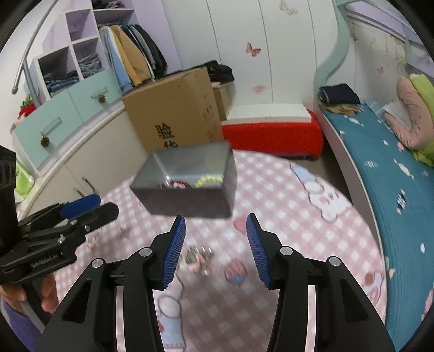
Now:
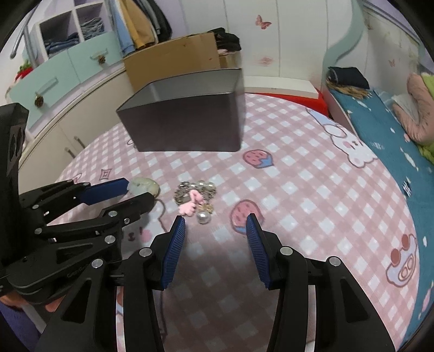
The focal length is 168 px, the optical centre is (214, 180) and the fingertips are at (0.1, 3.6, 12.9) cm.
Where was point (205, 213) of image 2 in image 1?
[207, 270]
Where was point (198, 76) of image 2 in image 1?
[195, 149]
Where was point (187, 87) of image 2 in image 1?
[186, 158]
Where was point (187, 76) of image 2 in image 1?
[185, 149]
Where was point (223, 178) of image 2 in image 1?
[219, 243]
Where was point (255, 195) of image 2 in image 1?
[242, 255]
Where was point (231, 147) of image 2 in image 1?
[225, 215]
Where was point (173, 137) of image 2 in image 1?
[179, 205]
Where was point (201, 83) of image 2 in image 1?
[198, 154]
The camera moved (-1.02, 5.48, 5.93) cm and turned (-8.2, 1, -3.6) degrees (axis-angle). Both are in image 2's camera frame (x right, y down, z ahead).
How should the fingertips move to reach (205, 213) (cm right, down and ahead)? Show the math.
In image 1: (207, 270)
Lens distortion: too large to triangulate
Depth ≈ 14.1 cm
Right of the camera = (x - centre x) · depth / focal length = (205 - 214) · 14.1 / 168 = -0.8 cm
Down from the camera = (y - centre y) · depth / focal length = (213 - 180) · 14.1 / 168 = 2.8 cm
Offset = (right, down, depth) - fingertips = (-0.8, 2.8, 14.1) - (0.1, 3.6, 12.9) = (-0.9, -0.8, 1.2) cm
If I closed now, would that point be between the fingertips? maybe
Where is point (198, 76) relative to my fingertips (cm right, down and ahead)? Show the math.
In image 1: (195, 149)
Lens distortion: too large to triangulate
Depth ≈ 20.3 cm
Right of the camera ≈ -2.2 cm
Down from the camera ≈ -14.7 cm
Offset = (right, down, depth) - fingertips = (-2.2, -14.7, 20.3) - (0.1, 3.6, 12.9) = (-2.3, -18.3, 7.4) cm
If I closed now, would that point be between the fingertips? no
